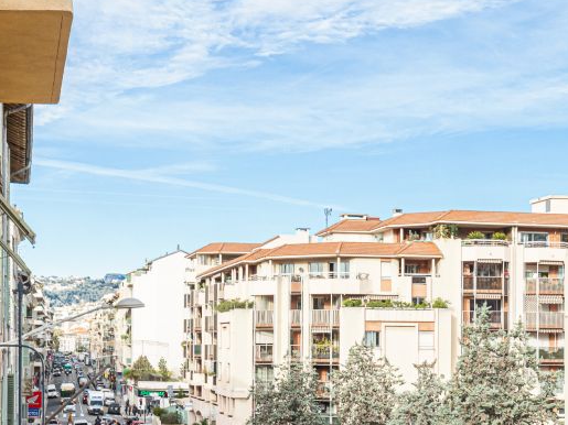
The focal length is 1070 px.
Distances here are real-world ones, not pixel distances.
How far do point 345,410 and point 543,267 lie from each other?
81.1ft

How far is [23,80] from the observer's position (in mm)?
10507

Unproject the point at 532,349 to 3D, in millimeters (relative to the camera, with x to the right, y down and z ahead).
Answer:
(10083, 5560, 42674)

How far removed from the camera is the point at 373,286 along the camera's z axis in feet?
239

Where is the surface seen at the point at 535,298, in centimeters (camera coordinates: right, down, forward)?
(1724, 591, 7229)

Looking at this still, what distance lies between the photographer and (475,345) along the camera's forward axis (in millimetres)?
42046

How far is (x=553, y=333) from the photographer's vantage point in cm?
7148

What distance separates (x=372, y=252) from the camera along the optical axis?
2898 inches

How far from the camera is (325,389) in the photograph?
67240mm

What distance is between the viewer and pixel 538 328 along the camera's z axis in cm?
7145

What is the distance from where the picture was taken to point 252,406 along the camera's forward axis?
234 ft

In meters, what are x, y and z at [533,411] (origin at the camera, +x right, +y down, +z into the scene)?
(9.63, 7.67, 40.35)

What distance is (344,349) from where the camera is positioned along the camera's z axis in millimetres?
66304
